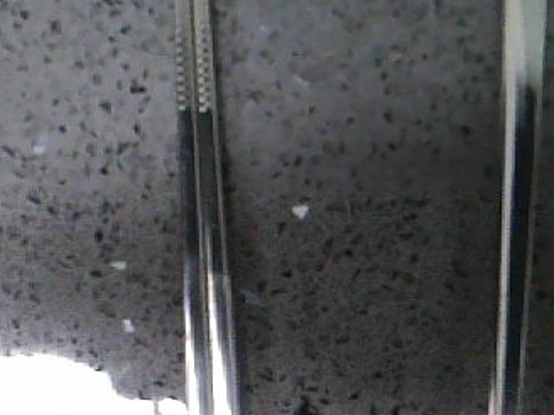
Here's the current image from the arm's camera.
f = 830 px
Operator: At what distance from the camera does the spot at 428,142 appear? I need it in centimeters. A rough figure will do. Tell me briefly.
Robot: Approximately 18 centimetres.
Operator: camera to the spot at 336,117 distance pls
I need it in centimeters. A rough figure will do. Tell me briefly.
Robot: About 18 centimetres from the camera.
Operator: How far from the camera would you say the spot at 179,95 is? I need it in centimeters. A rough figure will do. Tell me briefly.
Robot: That's 18 centimetres.
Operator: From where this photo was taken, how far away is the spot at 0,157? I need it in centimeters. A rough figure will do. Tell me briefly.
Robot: Approximately 18 centimetres.
